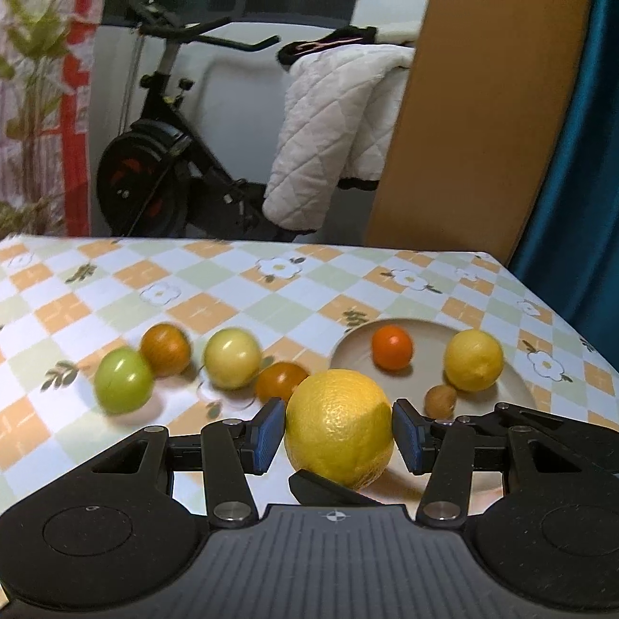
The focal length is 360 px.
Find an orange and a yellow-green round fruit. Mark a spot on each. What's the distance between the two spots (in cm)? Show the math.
Orange: pixel (166, 349), depth ≈ 24.7 cm
Yellow-green round fruit: pixel (232, 353), depth ≈ 25.4 cm
Difference across the image ≈ 5.2 cm
Depth difference = 25.4 - 24.7 = 0.7 cm
Straight-line distance = √(difference across the image² + depth difference²) = √(5.2² + 0.7²) = 5.2 cm
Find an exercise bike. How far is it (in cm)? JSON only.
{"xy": [150, 192], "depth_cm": 107.2}
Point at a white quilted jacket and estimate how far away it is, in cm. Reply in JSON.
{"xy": [344, 97], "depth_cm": 68.4}
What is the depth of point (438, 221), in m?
0.690
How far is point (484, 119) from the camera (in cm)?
55.0
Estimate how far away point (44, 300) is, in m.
0.294
